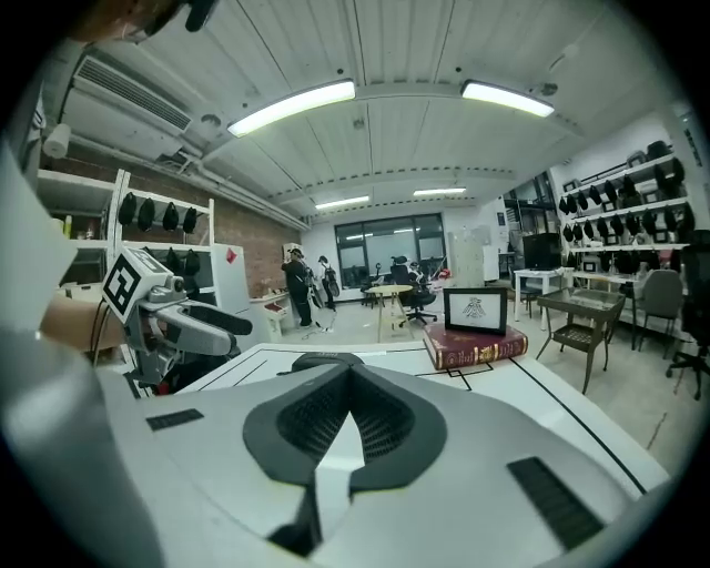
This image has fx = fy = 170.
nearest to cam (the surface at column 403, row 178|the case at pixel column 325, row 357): case at pixel column 325, row 357
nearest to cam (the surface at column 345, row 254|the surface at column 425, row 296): surface at column 425, row 296
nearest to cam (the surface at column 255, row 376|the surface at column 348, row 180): surface at column 255, row 376
